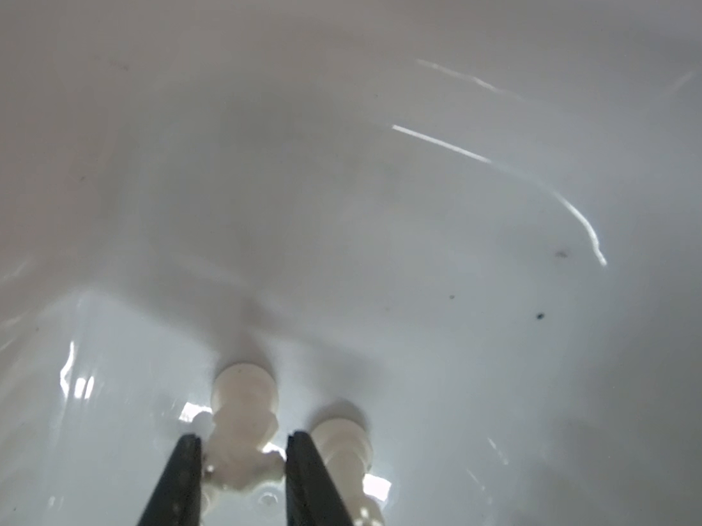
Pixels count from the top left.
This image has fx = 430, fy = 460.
Q: Looking at this photo, what's the depth of the point at (343, 183)? Reply in plain English.
A: Seen from the camera, the point at (343, 183) lies at a depth of 10.8 cm.
Q: Where along the depth axis is the point at (332, 191), counting from the camera? Reply in plain English.
A: The point at (332, 191) lies at roughly 10.8 cm from the camera.
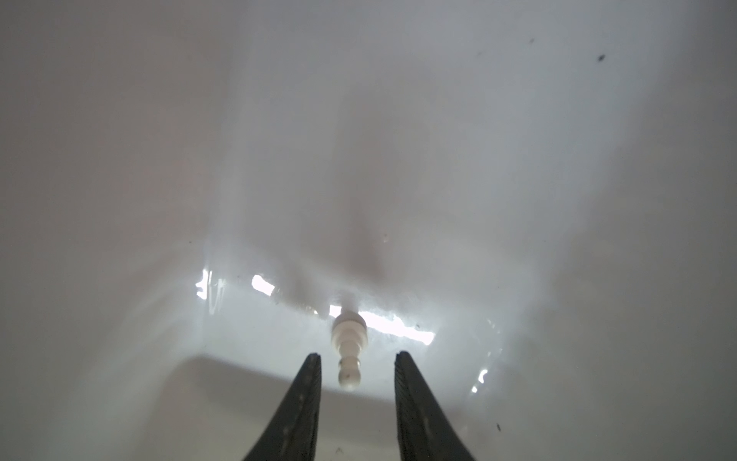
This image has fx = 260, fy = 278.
Q: Looking at this photo, what's the depth of the point at (435, 174)? Reply in plain English.
A: Seen from the camera, the point at (435, 174) lies at a depth of 9.5 cm.
Q: Where along the depth axis is the point at (411, 174), counting from the camera? Reply in plain English.
A: The point at (411, 174) lies at roughly 9.5 cm from the camera.
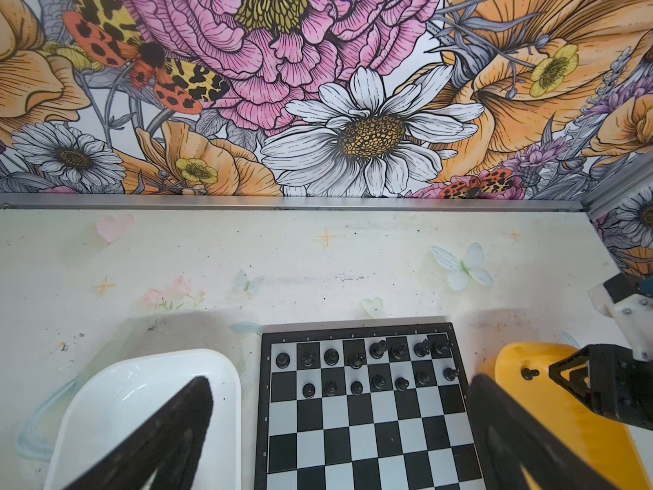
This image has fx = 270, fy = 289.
Q: Looking at this photo, what's the depth of the point at (97, 216)? Reply in plain English.
A: Seen from the camera, the point at (97, 216) lies at a depth of 46.3 cm.
Q: Where along the depth axis is the point at (88, 234), counting from the camera? Reply in plain English.
A: The point at (88, 234) lies at roughly 44.6 cm from the camera.
